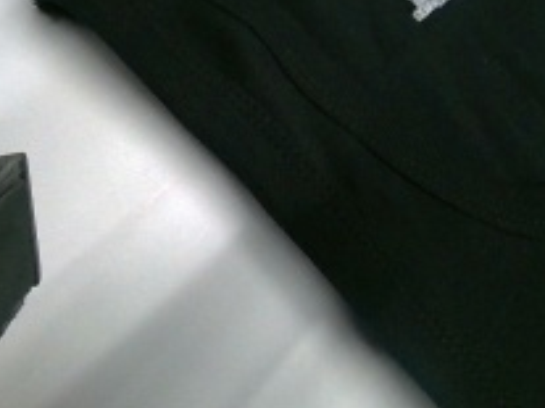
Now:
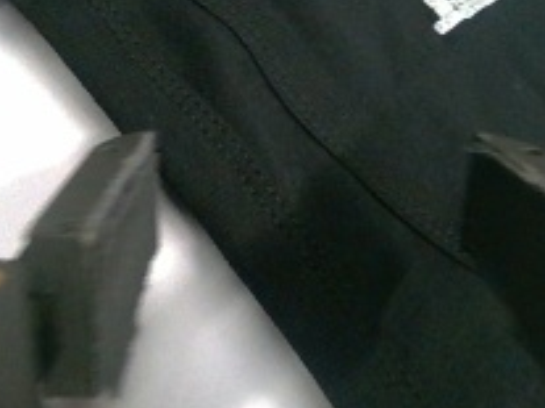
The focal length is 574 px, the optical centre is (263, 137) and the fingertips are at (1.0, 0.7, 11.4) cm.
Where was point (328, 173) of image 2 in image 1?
[337, 138]
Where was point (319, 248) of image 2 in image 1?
[338, 196]
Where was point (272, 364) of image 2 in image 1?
[311, 288]
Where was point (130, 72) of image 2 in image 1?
[175, 65]
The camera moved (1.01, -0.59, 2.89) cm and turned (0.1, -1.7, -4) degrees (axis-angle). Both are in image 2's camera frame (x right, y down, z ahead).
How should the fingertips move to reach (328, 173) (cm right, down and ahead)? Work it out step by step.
Match in image 1: (337, 138)
Lens distortion: small
Without the rotation = (337, 138) rotated by (-0.1, 1.7, 4) degrees = (354, 145)
Disparity in y = 145 − 173 = -28 px
Pixels from centre = 145 − 137 = 8 px
Depth = (focal length × move down − pixels from centre × move ahead) ÷ disparity = (574 × (-0.59) − 8 × 2.89) ÷ (-28) = (-338.66 − 23.12) ÷ (-28) = -361.78 ÷ (-28) = 12.9 cm
Right of the camera = (x − centre x) × depth ÷ focal length = (328 − 263) × 12.9 ÷ 574 = 1.5 cm
Down from the camera = (y − centre y) × depth ÷ focal length = (173 − 137) × 12.9 ÷ 574 = 0.8 cm
Offset = (right, down, depth) − fingertips = (1.5, 0.8, 12.9) − (1.0, 0.7, 11.4) = (0.5, 0.1, 1.5) cm
If I closed now, would that point be between the fingertips? maybe
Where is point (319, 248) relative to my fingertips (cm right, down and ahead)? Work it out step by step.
Match in image 1: (338, 196)
Lens distortion: small
Without the rotation = (338, 196) rotated by (-0.1, 1.7, 4) degrees = (351, 203)
Disparity in y = 203 − 248 = -45 px
Pixels from centre = 203 − 137 = 66 px
Depth = (focal length × move down − pixels from centre × move ahead) ÷ disparity = (574 × (-0.59) − 66 × 2.89) ÷ (-45) = (-338.66 − 190.74) ÷ (-45) = -529.4 ÷ (-45) = 11.8 cm
Right of the camera = (x − centre x) × depth ÷ focal length = (319 − 263) × 11.8 ÷ 574 = 1.2 cm
Down from the camera = (y − centre y) × depth ÷ focal length = (248 − 137) × 11.8 ÷ 574 = 2.3 cm
Offset = (right, down, depth) − fingertips = (1.2, 2.3, 11.8) − (1.0, 0.7, 11.4) = (0.2, 1.6, 0.4) cm
If I closed now, would that point be between the fingertips? maybe
